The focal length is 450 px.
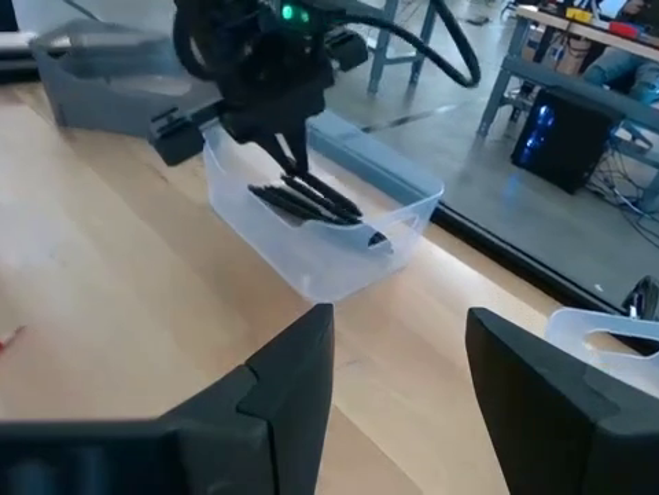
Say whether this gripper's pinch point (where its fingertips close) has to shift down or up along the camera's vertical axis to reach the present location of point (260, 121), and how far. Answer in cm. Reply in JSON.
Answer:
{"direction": "up", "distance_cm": 11.1}

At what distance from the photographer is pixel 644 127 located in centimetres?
250.2

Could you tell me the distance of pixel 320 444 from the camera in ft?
0.289

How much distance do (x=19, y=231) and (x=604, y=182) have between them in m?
3.152

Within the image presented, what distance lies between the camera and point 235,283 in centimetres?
36.0

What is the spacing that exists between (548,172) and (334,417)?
291.1cm

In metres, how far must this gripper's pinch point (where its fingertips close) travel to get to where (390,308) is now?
0.260

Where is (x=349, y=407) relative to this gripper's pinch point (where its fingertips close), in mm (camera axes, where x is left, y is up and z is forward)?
(6, -84, 178)

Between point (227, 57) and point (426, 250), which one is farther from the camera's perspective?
point (426, 250)

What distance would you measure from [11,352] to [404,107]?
332.9cm

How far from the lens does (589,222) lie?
2.398 metres

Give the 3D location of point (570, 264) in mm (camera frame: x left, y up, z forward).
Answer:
(-1144, -81, 2025)

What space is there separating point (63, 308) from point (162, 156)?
124 mm

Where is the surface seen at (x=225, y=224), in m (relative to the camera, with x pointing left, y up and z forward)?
(0.094, 0.021, 0.419)

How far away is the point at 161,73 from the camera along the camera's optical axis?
2.227 feet

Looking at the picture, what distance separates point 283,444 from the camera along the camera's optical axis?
61 mm

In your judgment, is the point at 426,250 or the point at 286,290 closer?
the point at 286,290

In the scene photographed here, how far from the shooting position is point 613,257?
2145 mm

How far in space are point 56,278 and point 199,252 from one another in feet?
0.333

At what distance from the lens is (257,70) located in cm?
30.3

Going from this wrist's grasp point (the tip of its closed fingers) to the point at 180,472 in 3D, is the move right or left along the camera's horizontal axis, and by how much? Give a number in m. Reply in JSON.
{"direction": "left", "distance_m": 0.031}

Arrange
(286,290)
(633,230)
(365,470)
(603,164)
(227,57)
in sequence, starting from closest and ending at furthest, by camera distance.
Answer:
(365,470) < (227,57) < (286,290) < (633,230) < (603,164)

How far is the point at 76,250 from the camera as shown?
1.196ft

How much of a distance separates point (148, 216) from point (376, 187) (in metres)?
0.243

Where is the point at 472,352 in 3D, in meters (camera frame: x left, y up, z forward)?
(-0.033, -0.024, 0.099)

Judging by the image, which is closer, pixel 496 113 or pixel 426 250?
pixel 426 250

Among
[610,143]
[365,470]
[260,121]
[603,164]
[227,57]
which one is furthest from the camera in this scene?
[603,164]
